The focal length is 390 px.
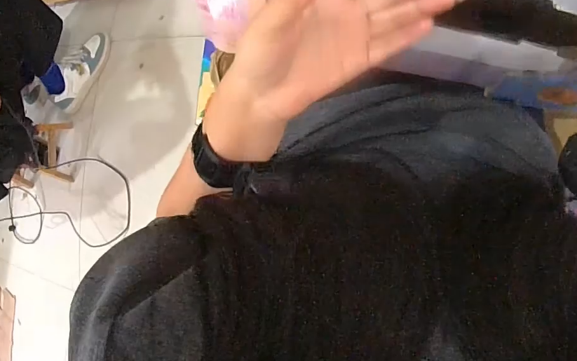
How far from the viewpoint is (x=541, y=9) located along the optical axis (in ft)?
0.72

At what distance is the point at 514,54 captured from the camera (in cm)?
26.8

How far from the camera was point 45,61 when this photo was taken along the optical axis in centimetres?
94.7

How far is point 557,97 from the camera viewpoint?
301 millimetres

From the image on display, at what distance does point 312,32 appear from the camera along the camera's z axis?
24.5 centimetres

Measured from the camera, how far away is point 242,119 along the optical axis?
27.3cm

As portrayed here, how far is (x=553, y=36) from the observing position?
0.778 ft

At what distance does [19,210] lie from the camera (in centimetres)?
110.1
